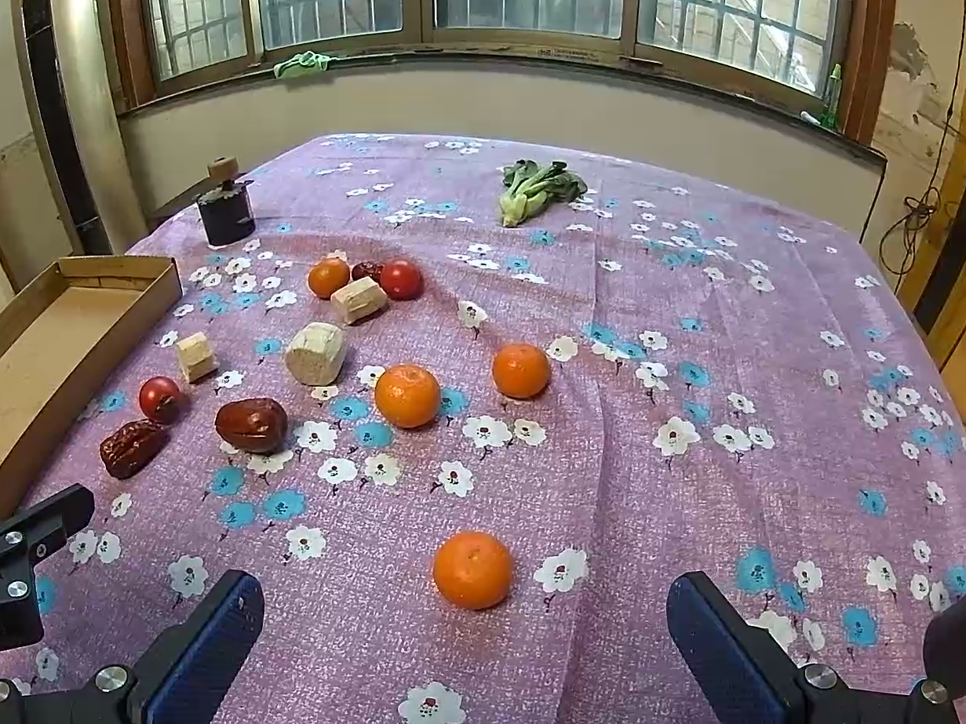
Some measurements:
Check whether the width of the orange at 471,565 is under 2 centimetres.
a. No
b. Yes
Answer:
a.
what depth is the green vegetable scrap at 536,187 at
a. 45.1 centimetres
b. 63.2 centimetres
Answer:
a.
